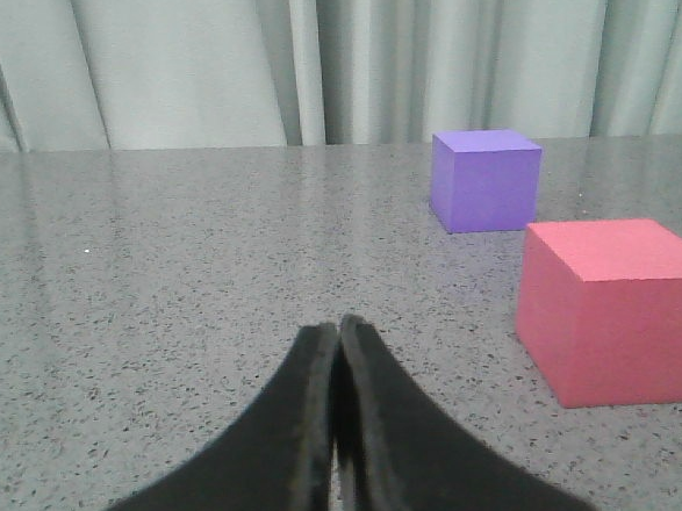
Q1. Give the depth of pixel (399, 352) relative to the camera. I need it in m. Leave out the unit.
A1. 0.279

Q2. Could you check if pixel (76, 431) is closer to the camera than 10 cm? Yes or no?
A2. No

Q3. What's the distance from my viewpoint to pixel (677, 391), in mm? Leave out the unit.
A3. 237

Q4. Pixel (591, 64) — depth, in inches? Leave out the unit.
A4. 24.5

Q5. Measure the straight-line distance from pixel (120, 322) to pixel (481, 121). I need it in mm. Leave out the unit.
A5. 503

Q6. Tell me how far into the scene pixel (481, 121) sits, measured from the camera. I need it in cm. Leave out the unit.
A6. 67.0

